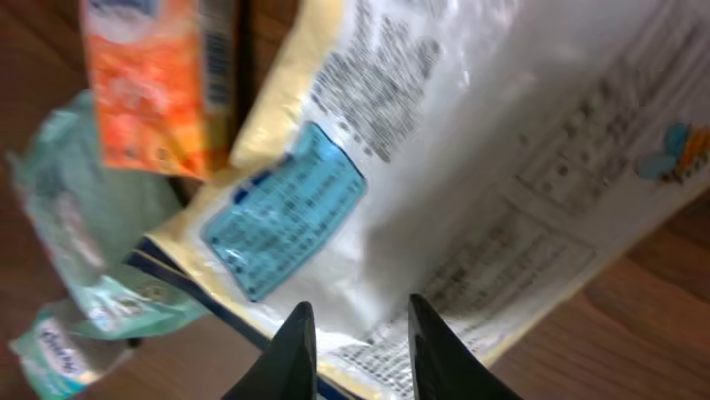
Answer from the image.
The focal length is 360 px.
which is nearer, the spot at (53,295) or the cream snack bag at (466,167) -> the cream snack bag at (466,167)
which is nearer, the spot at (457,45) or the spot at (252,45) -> the spot at (457,45)
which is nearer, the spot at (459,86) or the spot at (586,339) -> the spot at (459,86)
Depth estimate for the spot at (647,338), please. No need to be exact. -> 12 centimeters
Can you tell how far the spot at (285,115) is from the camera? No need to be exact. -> 12 centimeters
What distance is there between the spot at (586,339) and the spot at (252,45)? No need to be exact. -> 17 centimeters
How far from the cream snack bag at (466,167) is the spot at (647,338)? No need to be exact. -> 9 centimeters
